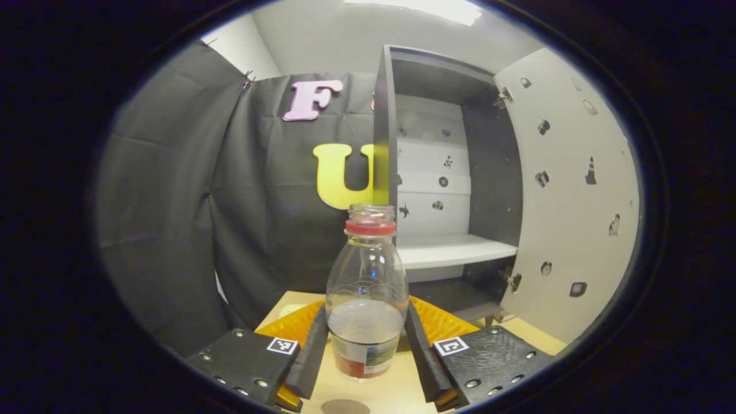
Question: Farther one, pixel column 240, row 194 or pixel column 482, row 146?
Answer: pixel column 240, row 194

Question: I'd like the distance from the camera to pixel column 217, row 217. Use inches.
Answer: ~25.0 inches

Question: What's the camera's distance to pixel column 266, row 241, in inches?
Answer: ~27.6 inches

